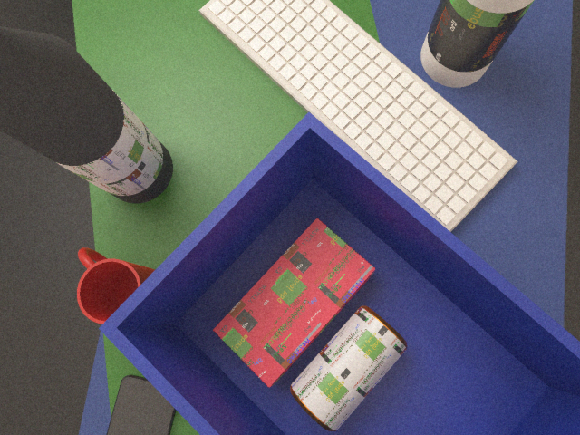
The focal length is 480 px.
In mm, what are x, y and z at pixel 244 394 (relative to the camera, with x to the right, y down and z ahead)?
(-51, 200, 539)

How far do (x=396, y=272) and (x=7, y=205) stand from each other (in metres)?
1.30

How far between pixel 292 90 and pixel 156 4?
233 millimetres

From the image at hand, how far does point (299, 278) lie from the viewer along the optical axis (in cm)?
52.8

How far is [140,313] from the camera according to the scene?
0.43 meters

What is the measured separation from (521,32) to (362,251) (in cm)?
36.2

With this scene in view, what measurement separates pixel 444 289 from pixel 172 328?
1.011 feet

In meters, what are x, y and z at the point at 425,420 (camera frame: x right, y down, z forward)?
(0.151, 0.227, 0.527)

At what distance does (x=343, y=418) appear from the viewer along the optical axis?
19.11 inches

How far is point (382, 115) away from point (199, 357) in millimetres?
357

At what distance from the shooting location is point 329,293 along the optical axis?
0.52 m

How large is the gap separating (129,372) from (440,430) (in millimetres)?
361

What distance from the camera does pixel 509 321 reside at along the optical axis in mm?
437

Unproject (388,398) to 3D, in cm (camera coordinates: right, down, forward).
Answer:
(11.1, 20.4, 53.4)

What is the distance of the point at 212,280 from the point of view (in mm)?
556

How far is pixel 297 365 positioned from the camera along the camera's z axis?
0.55m

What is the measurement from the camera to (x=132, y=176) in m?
0.52

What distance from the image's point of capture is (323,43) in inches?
24.05
